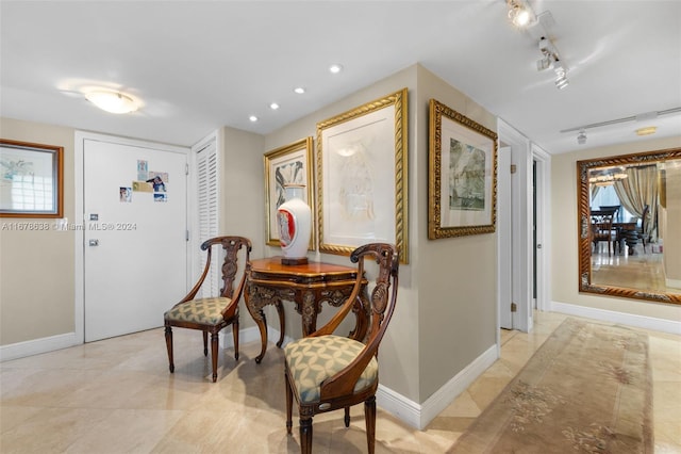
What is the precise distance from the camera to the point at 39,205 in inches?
106

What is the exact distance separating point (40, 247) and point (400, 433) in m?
3.46

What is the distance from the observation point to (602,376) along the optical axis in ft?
7.31

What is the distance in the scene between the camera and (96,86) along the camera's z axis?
1992 mm

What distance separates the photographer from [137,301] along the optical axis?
10.4 feet

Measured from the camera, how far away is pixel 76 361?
8.18 feet

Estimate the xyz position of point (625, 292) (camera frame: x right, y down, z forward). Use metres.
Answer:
(3.33, 0.77, 3.38)

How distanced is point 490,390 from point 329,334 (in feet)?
4.36

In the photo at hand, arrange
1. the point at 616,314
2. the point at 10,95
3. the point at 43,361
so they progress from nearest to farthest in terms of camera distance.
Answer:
the point at 10,95 → the point at 43,361 → the point at 616,314

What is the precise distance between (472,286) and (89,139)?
3846 mm

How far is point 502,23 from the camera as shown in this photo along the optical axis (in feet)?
4.49

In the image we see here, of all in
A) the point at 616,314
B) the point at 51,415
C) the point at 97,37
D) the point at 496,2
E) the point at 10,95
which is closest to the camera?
the point at 496,2

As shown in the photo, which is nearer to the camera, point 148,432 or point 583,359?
point 148,432

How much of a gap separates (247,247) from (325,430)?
5.02 ft

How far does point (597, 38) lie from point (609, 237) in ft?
9.70

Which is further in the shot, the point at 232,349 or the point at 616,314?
the point at 616,314

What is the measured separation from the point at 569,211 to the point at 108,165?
5.47 meters

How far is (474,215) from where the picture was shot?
2154 millimetres

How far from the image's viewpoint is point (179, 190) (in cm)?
341

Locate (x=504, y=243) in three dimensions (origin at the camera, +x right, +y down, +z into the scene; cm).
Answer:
(180, 18, 316)

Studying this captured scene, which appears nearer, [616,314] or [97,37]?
[97,37]

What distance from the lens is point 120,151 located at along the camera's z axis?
3070 mm

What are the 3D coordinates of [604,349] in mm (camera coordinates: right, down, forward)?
(2490, 1147, 2719)
